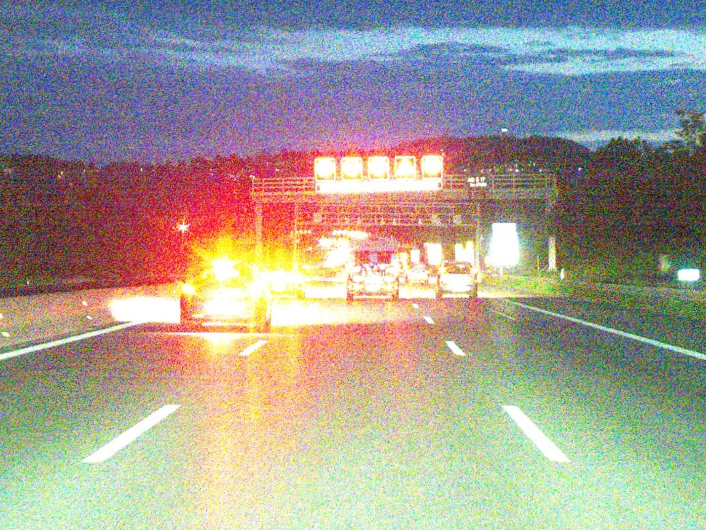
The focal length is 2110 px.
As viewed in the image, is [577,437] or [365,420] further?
[365,420]

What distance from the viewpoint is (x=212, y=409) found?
20980 mm

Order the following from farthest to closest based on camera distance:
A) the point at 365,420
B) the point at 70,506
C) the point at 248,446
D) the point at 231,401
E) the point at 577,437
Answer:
the point at 231,401 > the point at 365,420 > the point at 577,437 > the point at 248,446 > the point at 70,506

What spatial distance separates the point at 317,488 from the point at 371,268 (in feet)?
215

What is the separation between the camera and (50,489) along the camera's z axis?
45.2 feet

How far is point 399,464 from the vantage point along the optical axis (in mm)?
15556

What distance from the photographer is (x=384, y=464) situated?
1554cm

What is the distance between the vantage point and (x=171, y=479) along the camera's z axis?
14.3 meters

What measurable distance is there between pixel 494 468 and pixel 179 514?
3.43 meters

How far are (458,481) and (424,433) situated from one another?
13.1ft

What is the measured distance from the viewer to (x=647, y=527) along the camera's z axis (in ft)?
39.4

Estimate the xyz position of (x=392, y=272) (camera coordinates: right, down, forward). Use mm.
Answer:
(1484, 274, 79286)

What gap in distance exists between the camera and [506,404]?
2207cm

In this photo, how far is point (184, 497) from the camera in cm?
1331

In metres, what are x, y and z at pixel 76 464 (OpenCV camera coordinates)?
(-2.01, 1.44, 15.36)

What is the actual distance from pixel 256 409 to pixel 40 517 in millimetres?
8872

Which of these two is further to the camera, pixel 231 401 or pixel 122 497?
pixel 231 401

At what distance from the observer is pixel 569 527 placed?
11.9m

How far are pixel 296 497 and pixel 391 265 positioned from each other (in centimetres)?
6580

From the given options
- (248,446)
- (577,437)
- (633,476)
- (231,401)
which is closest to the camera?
(633,476)

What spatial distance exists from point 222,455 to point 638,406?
712 centimetres

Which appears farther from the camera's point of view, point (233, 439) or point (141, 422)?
point (141, 422)

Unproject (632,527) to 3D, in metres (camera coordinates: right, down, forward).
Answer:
(1.59, 1.48, 11.95)
